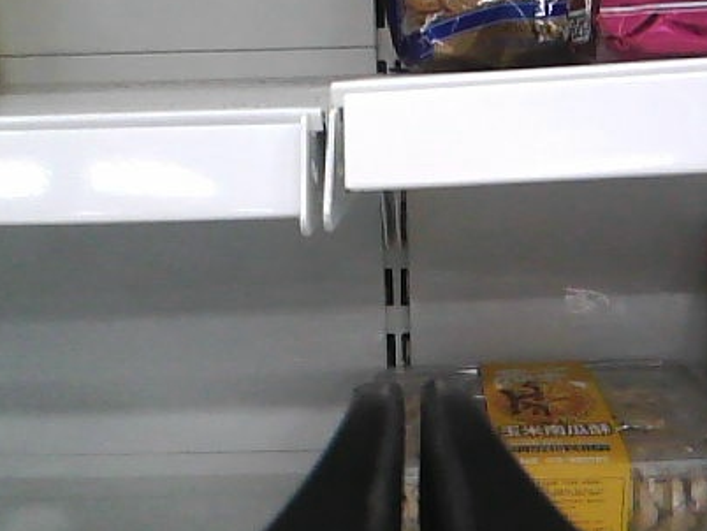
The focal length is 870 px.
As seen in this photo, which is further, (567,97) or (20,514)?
(20,514)

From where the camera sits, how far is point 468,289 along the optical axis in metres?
0.645

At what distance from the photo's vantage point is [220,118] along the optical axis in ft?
0.901

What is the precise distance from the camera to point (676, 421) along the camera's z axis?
1.772 ft

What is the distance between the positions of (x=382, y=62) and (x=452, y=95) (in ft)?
1.190

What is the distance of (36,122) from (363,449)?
0.729 ft

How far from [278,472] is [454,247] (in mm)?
225

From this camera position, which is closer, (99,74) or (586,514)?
(586,514)

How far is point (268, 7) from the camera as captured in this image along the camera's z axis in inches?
23.67

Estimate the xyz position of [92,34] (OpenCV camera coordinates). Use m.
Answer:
(-0.181, -0.161, 0.613)

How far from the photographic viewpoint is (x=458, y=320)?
652 mm

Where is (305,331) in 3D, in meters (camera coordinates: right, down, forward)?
(-0.036, 0.050, 0.666)

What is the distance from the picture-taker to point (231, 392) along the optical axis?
0.683 metres

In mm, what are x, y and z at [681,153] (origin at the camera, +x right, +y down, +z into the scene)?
(94, -32, 244)

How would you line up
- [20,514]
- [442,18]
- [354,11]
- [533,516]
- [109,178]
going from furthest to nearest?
1. [20,514]
2. [354,11]
3. [442,18]
4. [109,178]
5. [533,516]

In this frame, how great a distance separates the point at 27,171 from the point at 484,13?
0.293 meters

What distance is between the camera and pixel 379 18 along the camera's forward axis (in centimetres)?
59.9

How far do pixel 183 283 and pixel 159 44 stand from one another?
17.7 cm

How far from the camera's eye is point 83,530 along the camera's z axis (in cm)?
63.9

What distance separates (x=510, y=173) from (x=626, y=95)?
0.041 metres

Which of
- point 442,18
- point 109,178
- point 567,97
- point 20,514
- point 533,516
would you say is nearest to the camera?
point 533,516

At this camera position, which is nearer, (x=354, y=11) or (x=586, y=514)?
(x=586, y=514)

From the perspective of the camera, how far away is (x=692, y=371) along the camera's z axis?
616 millimetres
